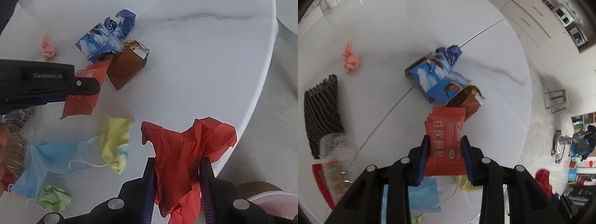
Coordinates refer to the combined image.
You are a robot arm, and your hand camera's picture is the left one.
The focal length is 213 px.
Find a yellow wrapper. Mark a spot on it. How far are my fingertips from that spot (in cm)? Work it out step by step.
Where the fingertips would meet: at (179, 170), depth: about 12.9 cm
Yellow wrapper: at (114, 143), depth: about 21.5 cm
Forward = object depth - fingertip depth = 21.5 - 12.9 = 8.6 cm
Right of the fingertips: about -6.7 cm
Down from the fingertips: about -0.4 cm
Straight-line distance = sqrt(forward^2 + right^2 + down^2) = sqrt(8.6^2 + (-6.7)^2 + (-0.4)^2) = 10.9 cm
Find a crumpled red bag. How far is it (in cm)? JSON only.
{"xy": [181, 160], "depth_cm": 10.9}
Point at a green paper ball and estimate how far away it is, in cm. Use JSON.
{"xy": [54, 196], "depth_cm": 21.3}
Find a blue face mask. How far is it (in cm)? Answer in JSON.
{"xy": [54, 164], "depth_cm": 22.2}
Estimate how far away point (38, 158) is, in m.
0.22
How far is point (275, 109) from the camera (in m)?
0.93
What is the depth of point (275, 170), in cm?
83.2
